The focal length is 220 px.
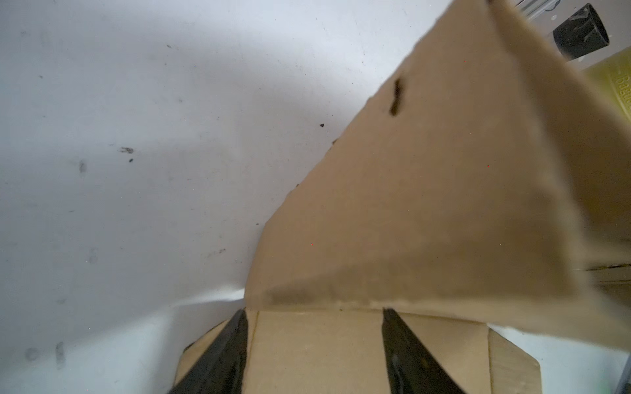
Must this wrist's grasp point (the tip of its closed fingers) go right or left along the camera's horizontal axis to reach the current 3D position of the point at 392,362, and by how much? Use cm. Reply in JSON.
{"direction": "right", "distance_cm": 2.9}

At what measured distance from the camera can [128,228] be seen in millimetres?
138

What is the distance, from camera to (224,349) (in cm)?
7.1

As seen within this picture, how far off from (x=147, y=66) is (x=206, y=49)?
47 mm

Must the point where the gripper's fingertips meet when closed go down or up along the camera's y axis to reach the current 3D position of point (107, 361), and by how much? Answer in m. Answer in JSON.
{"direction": "down", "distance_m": 0.036}

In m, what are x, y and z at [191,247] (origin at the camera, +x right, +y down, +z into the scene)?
(-0.083, 0.035, 0.150)

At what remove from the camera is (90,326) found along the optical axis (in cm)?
12.2

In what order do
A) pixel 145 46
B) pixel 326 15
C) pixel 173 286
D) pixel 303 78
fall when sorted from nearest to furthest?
1. pixel 173 286
2. pixel 145 46
3. pixel 303 78
4. pixel 326 15

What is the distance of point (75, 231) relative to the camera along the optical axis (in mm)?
127

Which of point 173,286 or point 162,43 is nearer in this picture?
point 173,286

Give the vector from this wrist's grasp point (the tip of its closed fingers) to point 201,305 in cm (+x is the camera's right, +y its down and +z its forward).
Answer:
(-7.3, 1.9, 5.1)

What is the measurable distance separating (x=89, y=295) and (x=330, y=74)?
0.253 m

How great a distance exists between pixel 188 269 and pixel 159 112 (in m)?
0.107

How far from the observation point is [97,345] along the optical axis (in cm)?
12.1

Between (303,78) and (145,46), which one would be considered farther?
(303,78)

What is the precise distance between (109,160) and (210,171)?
5.9 centimetres

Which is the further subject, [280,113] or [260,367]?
[280,113]

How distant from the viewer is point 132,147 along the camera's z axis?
0.148m

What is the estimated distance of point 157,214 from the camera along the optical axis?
0.146m

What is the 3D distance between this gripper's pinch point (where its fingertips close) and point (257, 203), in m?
0.102

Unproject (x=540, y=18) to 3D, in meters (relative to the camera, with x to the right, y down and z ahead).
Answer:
(0.567, -0.405, 0.554)

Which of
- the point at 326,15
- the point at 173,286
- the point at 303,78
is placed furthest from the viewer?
the point at 326,15

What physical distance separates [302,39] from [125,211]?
21.7cm

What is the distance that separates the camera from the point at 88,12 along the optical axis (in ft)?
0.506

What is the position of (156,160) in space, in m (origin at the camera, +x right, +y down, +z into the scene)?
(-0.108, -0.021, 0.152)

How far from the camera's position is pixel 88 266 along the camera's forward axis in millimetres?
127

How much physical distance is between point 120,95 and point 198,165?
66mm
